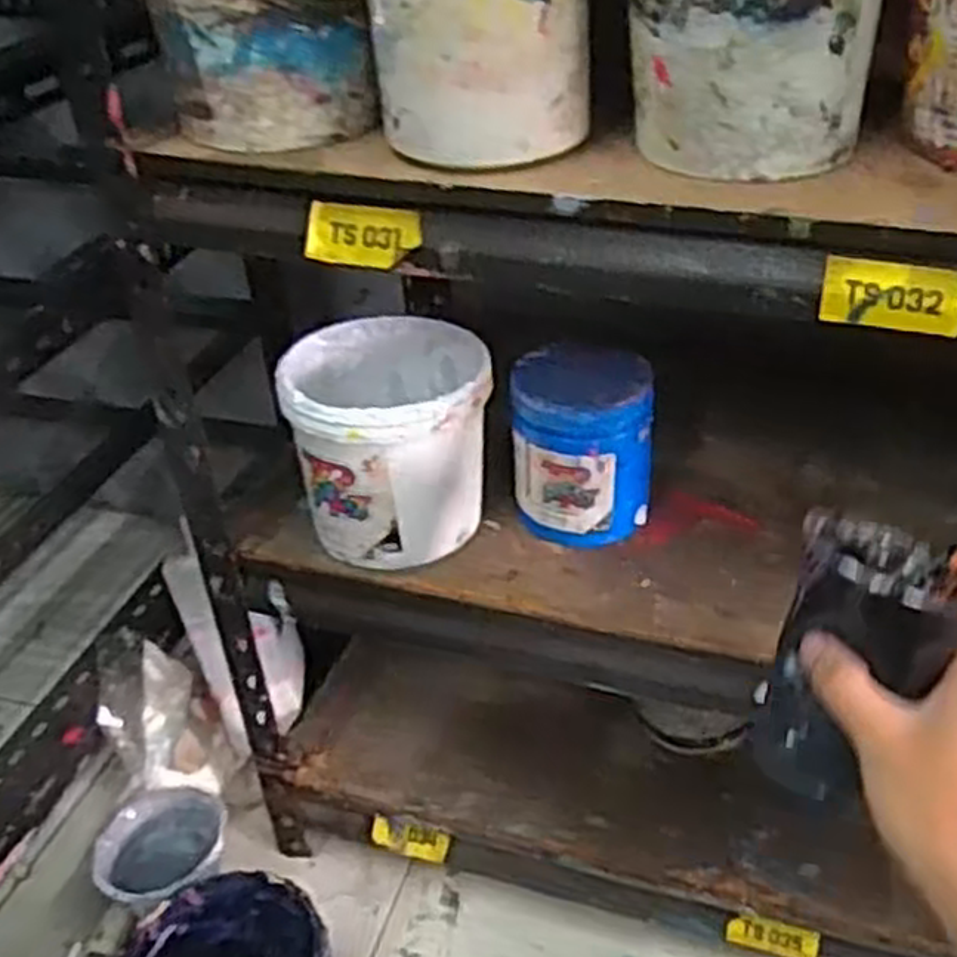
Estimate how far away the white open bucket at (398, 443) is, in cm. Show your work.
Edges: (383, 316), (383, 571)
Actual span ≈ 16.4 cm
Apparent span = 571 − 316 = 255 px
Focal length ≈ 1040 px
Depth = focal length × actual span ÷ apparent span = 1040 × 16.4 ÷ 255 = 66.9 cm
